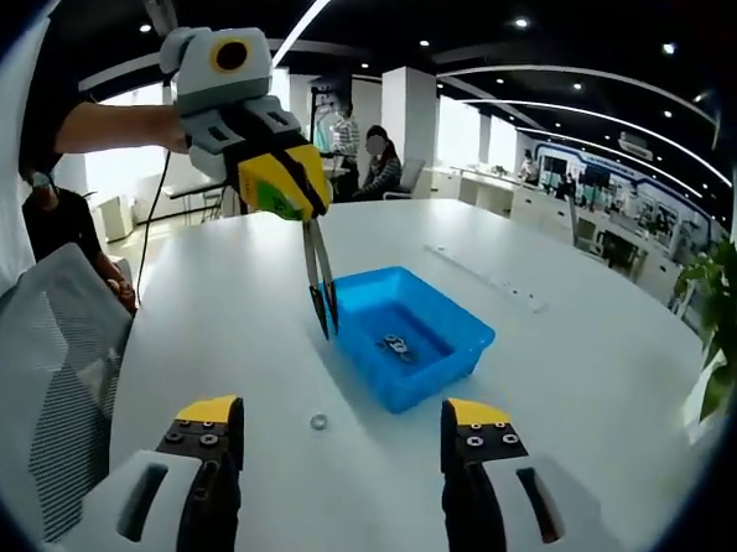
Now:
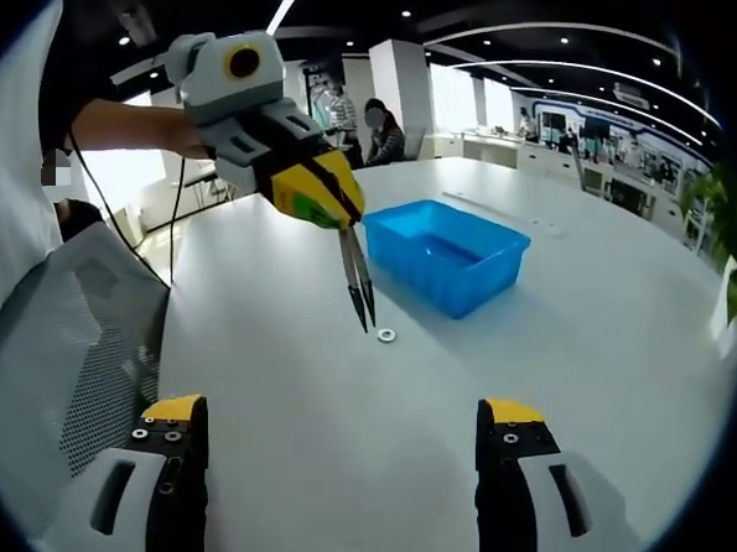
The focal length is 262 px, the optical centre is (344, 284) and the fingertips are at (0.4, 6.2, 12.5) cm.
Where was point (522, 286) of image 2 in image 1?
[479, 376]
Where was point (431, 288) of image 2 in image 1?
[375, 378]
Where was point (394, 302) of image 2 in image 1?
[334, 382]
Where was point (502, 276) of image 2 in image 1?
[455, 372]
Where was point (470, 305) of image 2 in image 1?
[413, 399]
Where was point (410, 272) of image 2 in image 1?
[358, 353]
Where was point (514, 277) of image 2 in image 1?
[470, 370]
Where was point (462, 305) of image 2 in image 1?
[402, 404]
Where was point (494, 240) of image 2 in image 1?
[458, 328]
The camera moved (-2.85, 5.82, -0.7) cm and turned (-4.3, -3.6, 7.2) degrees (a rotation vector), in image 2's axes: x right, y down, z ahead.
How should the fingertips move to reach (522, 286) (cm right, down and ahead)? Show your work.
Same point in image 1: (479, 376)
Lens distortion: too large to triangulate
Depth by eye ≈ 23.9 cm
Right of the camera ≈ 19.4 cm
Down from the camera ≈ 0.3 cm
From the fingertips = (right, down, depth) − fingertips = (19.4, 0.3, 23.9) − (0.4, 6.2, 12.5) = (19.0, -5.9, 11.4) cm
Between the fingers? no
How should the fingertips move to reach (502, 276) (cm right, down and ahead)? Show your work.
Same point in image 1: (455, 372)
Lens distortion: too large to triangulate
Depth by eye ≈ 21.9 cm
Right of the camera ≈ 15.1 cm
Down from the camera ≈ -0.7 cm
From the fingertips = (right, down, depth) − fingertips = (15.1, -0.7, 21.9) − (0.4, 6.2, 12.5) = (14.7, -6.9, 9.4) cm
Between the fingers? no
